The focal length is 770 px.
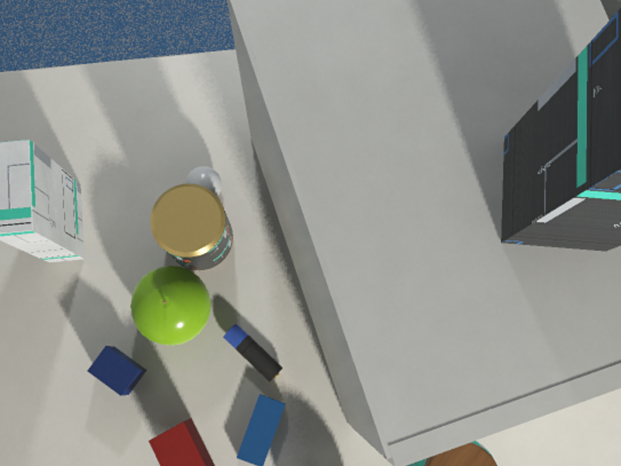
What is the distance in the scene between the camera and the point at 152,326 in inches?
30.77

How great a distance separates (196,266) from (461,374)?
1.309ft

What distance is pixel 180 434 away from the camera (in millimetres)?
771

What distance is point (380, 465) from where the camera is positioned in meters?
0.829

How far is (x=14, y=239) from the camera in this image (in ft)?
2.356

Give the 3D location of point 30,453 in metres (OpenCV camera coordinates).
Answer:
(-0.296, 0.233, 0.823)

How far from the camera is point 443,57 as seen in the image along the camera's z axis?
20.82 inches

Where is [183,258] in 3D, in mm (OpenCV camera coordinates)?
(-126, 25, 766)

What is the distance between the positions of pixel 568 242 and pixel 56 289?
0.578 m

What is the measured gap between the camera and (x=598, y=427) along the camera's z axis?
84.2 centimetres

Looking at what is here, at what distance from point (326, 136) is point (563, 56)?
0.570 ft

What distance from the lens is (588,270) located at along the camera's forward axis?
50.5 centimetres

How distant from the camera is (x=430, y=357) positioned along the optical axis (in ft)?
1.617

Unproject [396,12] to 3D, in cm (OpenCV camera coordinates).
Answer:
(5.9, -15.3, 53.4)

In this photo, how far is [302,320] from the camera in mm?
855
